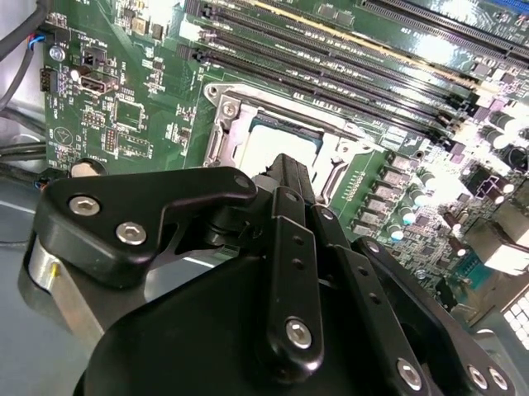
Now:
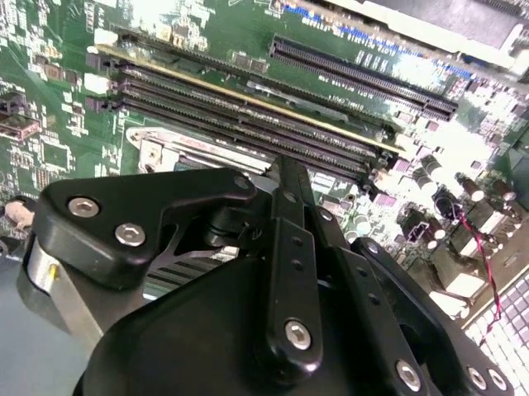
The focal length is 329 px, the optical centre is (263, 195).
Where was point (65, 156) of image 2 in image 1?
[138, 114]
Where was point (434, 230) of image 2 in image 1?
[501, 185]
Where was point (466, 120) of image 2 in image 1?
out of view
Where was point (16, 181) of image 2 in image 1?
[85, 143]
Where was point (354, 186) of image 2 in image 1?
[424, 142]
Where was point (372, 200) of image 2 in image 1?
[448, 152]
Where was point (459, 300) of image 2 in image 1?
[528, 254]
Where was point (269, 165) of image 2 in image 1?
[343, 121]
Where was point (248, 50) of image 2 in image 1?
[335, 2]
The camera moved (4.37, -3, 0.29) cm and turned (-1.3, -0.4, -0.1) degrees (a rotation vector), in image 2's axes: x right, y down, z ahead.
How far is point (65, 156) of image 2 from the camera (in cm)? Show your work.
Same point in image 1: (138, 114)
Lens distortion: small
Without the rotation = (138, 114) rotated by (1.3, 0.4, 0.1) degrees = (140, 106)
Shift in x = 140 - 65 = 75 px
Pixels from centre = 140 - 263 = -123 px
Depth = (focal length × move right - pixels from centre × move ahead) / shift = (329 × 4.37 - (-123) × 0.29) / 75 = (1437.73 - (-35.67)) / 75 = 1473.4 / 75 = 19.6 cm
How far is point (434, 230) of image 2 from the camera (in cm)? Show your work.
Same point in image 1: (501, 185)
Lens distortion: small
Without the rotation = (501, 185) rotated by (1.3, 0.4, 0.1) degrees = (505, 178)
Shift in x = 505 - 434 = 71 px
Pixels from centre = 505 - 263 = 242 px
Depth = (focal length × move right - pixels from centre × move ahead) / shift = (329 × 4.37 - 242 × 0.29) / 71 = (1437.73 - 70.18) / 71 = 1367.55 / 71 = 19.3 cm
